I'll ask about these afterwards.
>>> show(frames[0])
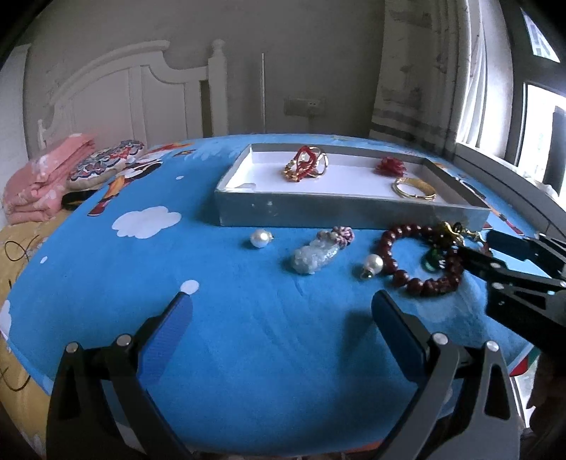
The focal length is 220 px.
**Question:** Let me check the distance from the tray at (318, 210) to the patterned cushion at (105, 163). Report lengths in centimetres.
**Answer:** 78.9 centimeters

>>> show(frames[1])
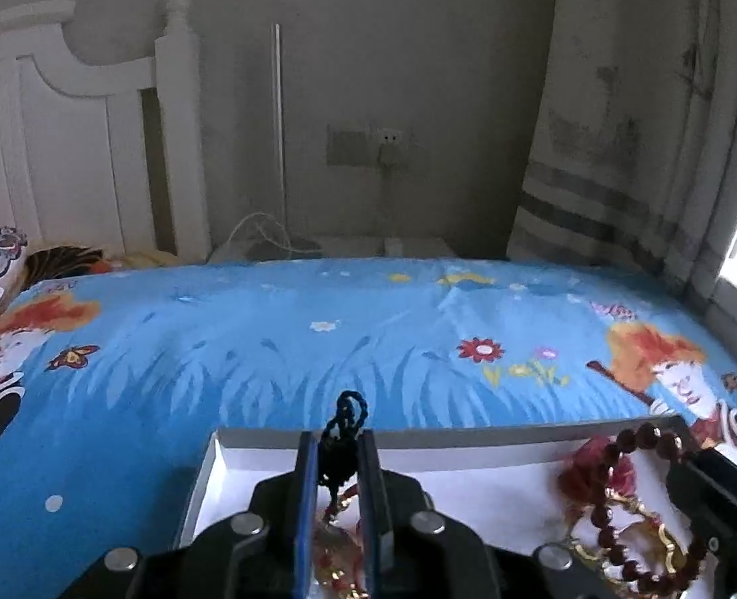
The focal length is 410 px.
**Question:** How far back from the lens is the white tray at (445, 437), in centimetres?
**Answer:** 20.0 centimeters

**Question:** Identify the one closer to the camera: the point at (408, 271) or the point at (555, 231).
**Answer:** the point at (408, 271)

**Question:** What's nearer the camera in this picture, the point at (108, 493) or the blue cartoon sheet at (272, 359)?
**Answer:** the point at (108, 493)

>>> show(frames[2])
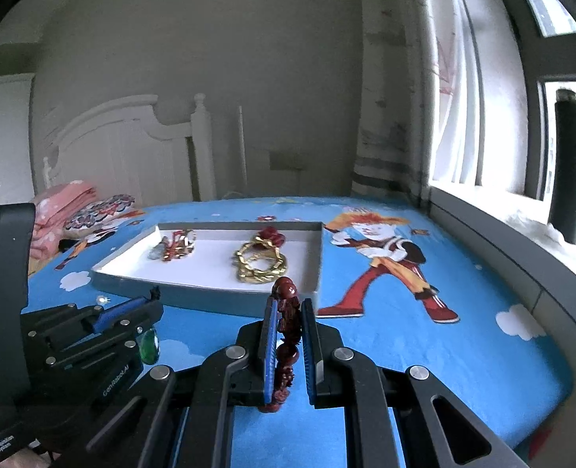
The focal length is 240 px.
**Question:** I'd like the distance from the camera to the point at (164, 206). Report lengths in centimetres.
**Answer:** 62.1 centimeters

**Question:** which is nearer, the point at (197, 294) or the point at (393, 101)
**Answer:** the point at (197, 294)

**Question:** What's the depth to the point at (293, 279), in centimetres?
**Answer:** 27.2 centimeters

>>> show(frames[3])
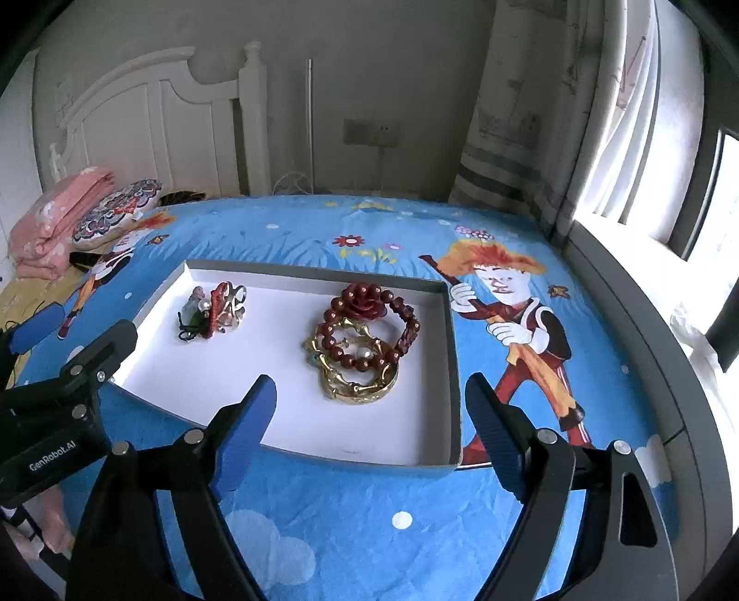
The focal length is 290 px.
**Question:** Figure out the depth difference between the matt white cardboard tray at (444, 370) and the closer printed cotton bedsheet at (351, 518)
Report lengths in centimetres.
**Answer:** 7.3 centimeters

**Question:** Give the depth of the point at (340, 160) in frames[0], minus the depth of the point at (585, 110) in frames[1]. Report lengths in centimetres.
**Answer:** -24.0 centimeters

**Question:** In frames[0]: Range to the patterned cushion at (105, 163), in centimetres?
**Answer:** 55.3 centimeters

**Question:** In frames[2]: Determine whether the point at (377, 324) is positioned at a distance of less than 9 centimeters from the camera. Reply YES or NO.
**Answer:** NO

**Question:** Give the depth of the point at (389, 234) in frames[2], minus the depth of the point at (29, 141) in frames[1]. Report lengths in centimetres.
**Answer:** -26.7 centimeters

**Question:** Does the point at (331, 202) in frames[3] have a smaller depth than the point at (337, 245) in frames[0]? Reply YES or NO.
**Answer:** NO

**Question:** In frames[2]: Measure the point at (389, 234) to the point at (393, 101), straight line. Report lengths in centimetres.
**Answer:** 50.7 centimeters

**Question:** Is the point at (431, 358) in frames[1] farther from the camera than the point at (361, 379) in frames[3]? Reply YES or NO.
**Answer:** YES

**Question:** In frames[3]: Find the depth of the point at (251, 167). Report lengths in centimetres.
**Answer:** 84.3 centimeters

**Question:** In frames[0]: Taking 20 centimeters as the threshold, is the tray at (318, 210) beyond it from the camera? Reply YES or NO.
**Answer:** NO

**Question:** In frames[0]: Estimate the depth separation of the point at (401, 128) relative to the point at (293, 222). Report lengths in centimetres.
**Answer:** 46.4 centimeters

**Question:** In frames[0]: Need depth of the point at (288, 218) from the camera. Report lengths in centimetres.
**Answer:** 17.7 centimeters

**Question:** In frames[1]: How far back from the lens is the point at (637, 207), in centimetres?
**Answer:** 56.9 centimeters

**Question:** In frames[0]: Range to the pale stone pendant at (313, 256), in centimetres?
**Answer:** 14.0 centimeters

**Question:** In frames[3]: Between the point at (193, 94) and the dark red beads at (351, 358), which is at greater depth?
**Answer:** the point at (193, 94)

